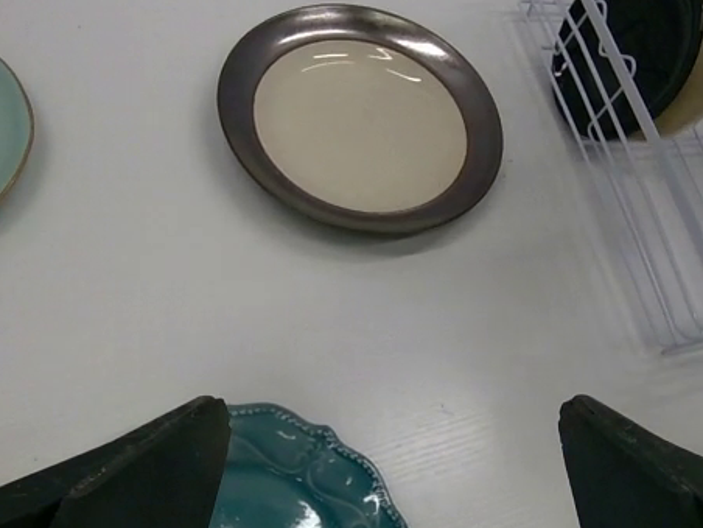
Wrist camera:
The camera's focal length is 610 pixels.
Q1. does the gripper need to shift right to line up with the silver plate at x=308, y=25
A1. no

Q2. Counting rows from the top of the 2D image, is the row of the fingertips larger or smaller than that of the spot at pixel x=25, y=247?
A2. The row number is larger for the fingertips.

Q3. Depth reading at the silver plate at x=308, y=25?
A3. 49.1 centimeters or so.

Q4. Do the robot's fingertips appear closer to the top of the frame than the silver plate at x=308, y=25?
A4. No.

